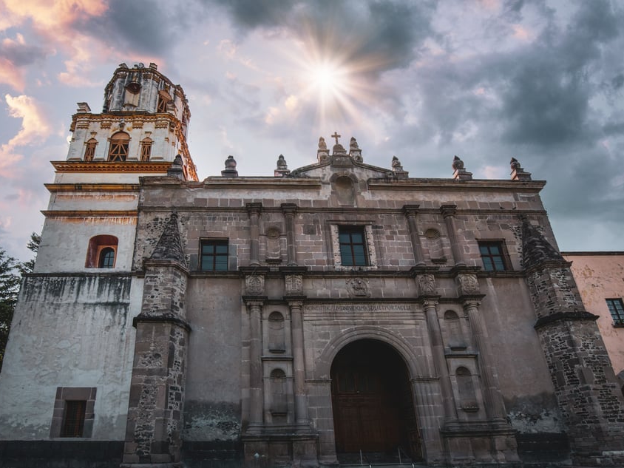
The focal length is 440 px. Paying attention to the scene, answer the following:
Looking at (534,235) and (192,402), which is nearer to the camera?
(192,402)

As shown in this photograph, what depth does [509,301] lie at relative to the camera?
16.5m

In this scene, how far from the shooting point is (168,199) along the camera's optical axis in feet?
57.6

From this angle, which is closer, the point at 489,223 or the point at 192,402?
the point at 192,402

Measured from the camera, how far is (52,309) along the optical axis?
15.9 m

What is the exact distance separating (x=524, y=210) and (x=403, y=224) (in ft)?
18.0

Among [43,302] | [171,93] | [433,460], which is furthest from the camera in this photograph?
[171,93]

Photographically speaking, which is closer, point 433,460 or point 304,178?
point 433,460

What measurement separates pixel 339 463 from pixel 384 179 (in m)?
10.9

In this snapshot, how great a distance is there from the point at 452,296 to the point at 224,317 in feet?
26.9

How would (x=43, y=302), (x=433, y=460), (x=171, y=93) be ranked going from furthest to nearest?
(x=171, y=93) → (x=43, y=302) → (x=433, y=460)

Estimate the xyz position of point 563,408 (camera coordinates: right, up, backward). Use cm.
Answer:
(845, -585, -1483)

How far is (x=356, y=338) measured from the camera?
15.1 metres

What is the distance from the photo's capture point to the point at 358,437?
15568mm

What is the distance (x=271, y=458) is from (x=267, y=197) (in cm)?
951

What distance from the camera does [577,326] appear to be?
15087 mm

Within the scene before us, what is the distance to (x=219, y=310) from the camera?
603 inches

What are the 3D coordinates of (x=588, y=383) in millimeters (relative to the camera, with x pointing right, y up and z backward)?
(8909, -4818, -14259)

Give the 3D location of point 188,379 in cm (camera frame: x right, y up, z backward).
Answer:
(-400, -470, -1429)

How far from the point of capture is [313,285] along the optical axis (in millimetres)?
15898

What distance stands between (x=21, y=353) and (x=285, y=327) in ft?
29.9

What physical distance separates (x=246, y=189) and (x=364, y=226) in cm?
503

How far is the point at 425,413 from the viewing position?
1414 cm
